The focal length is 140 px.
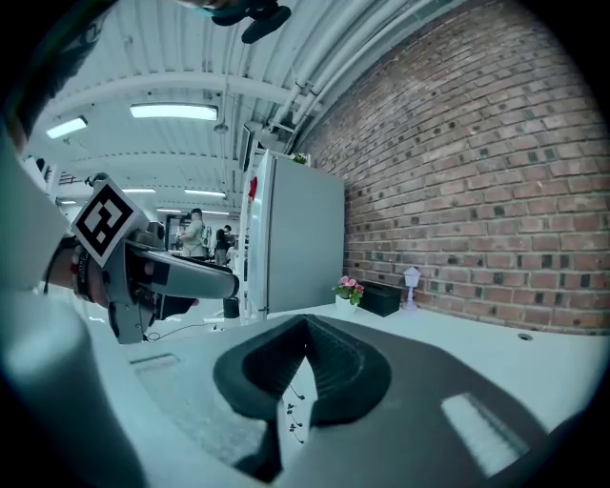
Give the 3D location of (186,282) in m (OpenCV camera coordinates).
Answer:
(-0.099, 0.031, 0.102)

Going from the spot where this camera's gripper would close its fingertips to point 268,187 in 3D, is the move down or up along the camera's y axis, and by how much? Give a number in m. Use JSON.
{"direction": "up", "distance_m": 0.357}

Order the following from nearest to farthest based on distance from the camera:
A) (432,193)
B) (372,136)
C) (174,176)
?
(432,193) < (372,136) < (174,176)

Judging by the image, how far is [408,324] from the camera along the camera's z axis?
410 millimetres

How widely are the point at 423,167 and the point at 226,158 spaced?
3.543 metres

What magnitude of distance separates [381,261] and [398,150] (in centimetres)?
63.3

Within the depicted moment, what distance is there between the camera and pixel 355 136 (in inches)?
35.83

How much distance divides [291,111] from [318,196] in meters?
1.470

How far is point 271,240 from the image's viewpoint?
71.1 centimetres

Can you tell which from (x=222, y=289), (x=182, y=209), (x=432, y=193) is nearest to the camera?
(x=222, y=289)

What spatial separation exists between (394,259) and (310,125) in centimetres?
194.6

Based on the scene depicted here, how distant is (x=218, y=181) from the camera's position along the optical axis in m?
3.771

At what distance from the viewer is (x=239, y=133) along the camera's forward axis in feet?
6.606

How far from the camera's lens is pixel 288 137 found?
178.2 cm

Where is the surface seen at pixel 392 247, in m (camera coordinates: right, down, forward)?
(0.467, 0.005, 0.686)

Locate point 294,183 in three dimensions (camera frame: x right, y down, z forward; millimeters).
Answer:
(-49, -353, 770)

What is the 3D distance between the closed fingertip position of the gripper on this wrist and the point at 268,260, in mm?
620

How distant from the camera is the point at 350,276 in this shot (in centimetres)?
95.2

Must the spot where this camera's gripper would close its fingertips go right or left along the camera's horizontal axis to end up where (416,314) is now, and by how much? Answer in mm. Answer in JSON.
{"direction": "right", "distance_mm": 477}

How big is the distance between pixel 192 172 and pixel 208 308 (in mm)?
3537

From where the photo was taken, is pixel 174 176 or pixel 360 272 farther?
pixel 174 176

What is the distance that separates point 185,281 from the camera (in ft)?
0.333

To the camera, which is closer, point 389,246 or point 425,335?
point 425,335

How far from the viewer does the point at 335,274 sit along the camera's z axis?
0.907 meters

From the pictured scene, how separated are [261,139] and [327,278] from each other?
207.5cm

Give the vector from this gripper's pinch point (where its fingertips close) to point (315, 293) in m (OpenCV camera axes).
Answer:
(0.080, 0.225, 0.728)

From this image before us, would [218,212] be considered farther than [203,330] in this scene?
Yes
